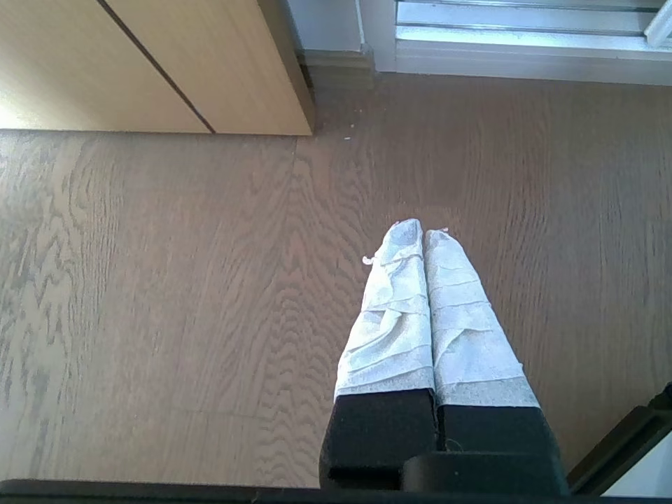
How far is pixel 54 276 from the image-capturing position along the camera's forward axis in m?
0.715

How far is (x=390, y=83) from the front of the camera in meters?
0.727

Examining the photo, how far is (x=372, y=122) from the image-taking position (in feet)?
2.343

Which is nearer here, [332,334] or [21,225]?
[332,334]

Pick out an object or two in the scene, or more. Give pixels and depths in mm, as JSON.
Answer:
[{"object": "floor", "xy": [137, 281], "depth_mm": 698}]

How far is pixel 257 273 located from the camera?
0.679 m

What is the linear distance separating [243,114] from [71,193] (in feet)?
1.015

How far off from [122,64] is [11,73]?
160 mm

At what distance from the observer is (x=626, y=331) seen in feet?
1.964

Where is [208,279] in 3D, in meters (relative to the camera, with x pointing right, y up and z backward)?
(-0.183, -0.041, -0.685)

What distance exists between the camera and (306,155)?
71.4cm

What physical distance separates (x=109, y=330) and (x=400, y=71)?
0.587m

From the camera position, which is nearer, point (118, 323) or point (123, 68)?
point (123, 68)

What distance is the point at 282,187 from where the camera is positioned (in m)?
0.706

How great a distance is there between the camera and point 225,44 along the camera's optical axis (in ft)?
1.672

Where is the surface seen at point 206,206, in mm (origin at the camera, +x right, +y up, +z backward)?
(-194, 68, -712)

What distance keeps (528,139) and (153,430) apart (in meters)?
0.684

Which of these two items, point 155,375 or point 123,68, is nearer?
point 123,68
